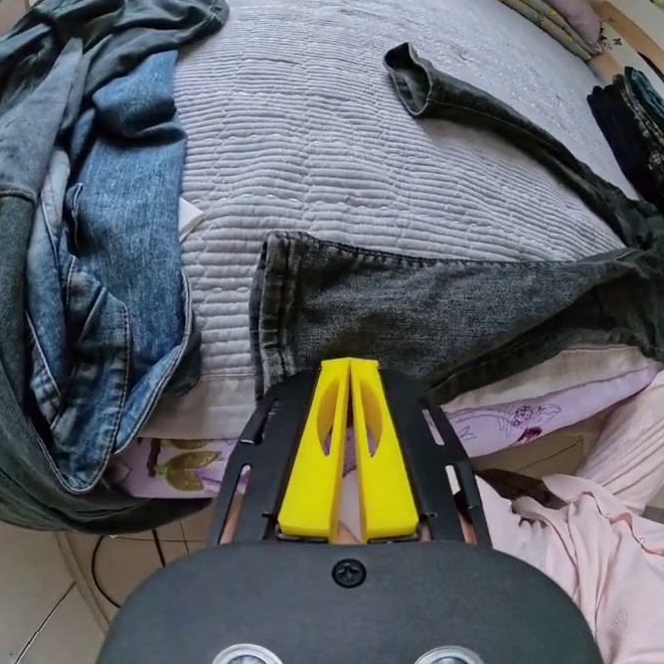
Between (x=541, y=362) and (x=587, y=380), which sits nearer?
(x=541, y=362)

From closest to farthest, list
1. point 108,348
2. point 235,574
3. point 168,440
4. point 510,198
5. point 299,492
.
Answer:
point 235,574 < point 299,492 < point 108,348 < point 168,440 < point 510,198

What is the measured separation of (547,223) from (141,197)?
461 millimetres

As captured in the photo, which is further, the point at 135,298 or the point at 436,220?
the point at 436,220

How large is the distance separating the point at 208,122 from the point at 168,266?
16.4cm

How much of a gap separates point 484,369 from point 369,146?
0.247 meters

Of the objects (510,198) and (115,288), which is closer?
(115,288)

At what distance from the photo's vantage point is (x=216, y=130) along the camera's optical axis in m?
0.221

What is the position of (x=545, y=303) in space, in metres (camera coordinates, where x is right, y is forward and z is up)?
(0.192, 0.212, 0.029)

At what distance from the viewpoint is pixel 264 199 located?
214 mm

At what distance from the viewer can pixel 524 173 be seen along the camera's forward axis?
316 mm

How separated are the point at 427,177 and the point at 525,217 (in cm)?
15.0

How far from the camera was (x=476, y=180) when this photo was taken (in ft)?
0.915

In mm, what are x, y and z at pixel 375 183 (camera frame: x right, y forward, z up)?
(39, 244, 139)

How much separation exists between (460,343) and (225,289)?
0.182 metres

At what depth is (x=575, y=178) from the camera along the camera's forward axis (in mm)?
335

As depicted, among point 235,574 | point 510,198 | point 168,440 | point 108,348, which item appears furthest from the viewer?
point 510,198

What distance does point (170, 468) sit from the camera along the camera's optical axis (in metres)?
0.193

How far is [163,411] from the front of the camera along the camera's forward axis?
189 mm

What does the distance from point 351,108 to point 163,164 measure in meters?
0.204

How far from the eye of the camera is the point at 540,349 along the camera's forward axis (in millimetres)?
242

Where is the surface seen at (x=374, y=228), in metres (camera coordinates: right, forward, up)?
(0.036, 0.236, 0.089)

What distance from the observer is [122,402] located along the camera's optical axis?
16.8 centimetres
